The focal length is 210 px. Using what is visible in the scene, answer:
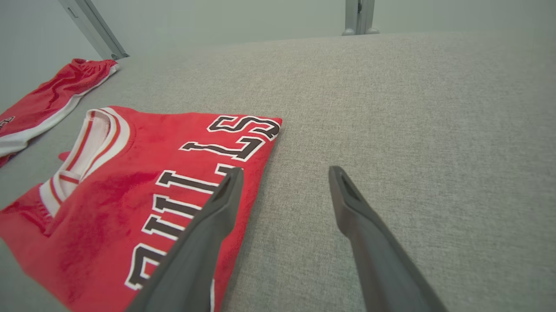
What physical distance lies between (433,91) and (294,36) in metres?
0.62

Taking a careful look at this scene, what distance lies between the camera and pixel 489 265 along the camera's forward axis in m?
0.12

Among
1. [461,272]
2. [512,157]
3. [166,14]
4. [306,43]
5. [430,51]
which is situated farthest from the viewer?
[166,14]

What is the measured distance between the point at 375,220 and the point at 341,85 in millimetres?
197

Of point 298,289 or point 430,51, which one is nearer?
point 298,289

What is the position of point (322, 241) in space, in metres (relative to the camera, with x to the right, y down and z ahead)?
(0.030, 0.058, 0.144)

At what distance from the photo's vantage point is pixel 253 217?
164 mm

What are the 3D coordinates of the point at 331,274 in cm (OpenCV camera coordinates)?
(3.3, 7.5, 13.2)

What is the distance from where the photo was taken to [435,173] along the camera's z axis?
15.6cm

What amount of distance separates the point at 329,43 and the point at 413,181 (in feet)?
0.84

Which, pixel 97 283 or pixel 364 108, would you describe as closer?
pixel 97 283

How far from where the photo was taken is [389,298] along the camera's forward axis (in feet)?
0.18

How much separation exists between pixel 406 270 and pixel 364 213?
0.02 m

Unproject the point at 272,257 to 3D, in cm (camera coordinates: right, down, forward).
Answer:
(-0.4, 7.0, 14.5)

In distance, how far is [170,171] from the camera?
0.543 feet

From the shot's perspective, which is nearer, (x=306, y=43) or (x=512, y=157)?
(x=512, y=157)

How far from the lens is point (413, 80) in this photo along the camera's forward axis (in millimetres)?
226

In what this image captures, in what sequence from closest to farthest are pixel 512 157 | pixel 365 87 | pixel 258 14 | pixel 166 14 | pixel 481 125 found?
pixel 512 157
pixel 481 125
pixel 365 87
pixel 258 14
pixel 166 14

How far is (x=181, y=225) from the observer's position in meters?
0.14

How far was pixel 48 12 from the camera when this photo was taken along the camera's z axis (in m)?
0.66

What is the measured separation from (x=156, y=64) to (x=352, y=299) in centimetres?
46.6

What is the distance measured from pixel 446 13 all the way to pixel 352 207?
0.74 m

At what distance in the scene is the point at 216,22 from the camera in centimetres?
75.3
